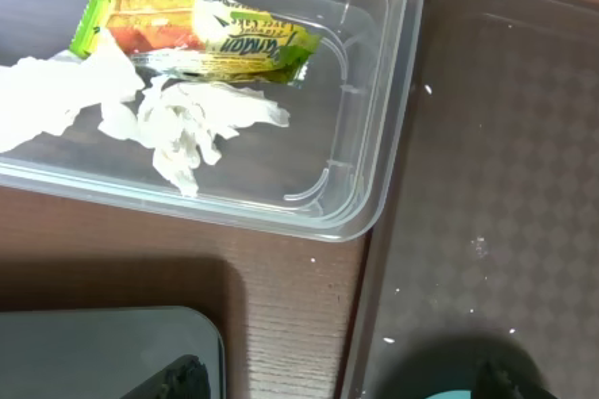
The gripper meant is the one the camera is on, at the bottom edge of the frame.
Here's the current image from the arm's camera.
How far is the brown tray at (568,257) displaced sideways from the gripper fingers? right 151mm
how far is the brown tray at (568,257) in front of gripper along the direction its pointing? 178mm
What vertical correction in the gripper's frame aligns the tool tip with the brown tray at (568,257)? down 73mm
